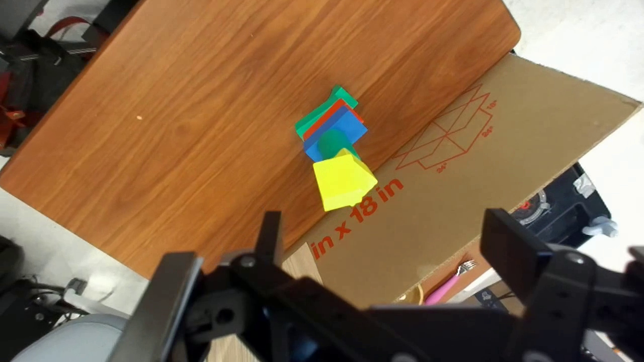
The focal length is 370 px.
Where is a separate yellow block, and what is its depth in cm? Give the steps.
Pixel: (345, 177)
Opposite edges: (320, 191), (367, 167)
Span in the image = √((367 - 320)² + (191 - 167)²) = 53 px
Real span ≈ 3.9 cm
Distance = focal length × real span / span in the image = 370 × 3.9 / 53 = 27.2 cm
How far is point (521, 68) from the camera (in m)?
0.453
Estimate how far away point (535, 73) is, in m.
0.436
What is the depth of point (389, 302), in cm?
41.5
